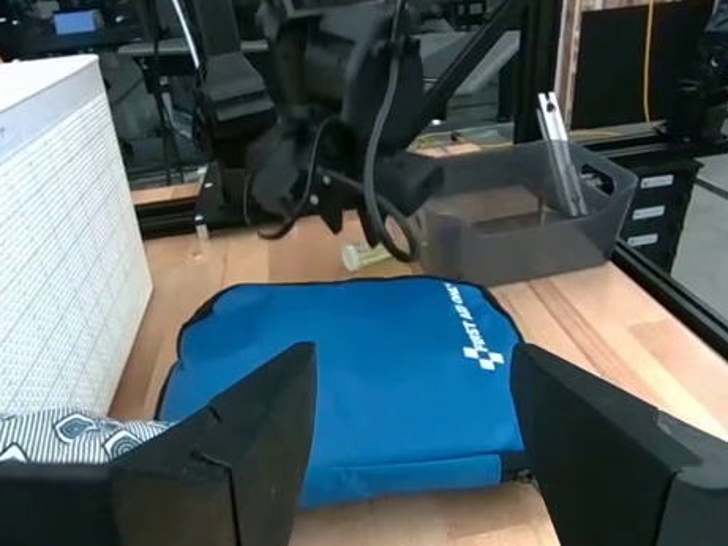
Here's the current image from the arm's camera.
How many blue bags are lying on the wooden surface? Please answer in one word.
One
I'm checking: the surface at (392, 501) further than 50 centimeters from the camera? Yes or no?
No.
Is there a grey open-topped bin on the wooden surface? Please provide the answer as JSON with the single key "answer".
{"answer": "yes"}
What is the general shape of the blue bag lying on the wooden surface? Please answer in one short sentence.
The blue bag is roughly rectangular with rounded corners.
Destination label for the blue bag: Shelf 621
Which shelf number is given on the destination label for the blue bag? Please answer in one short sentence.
The destination label gives shelf number 621.
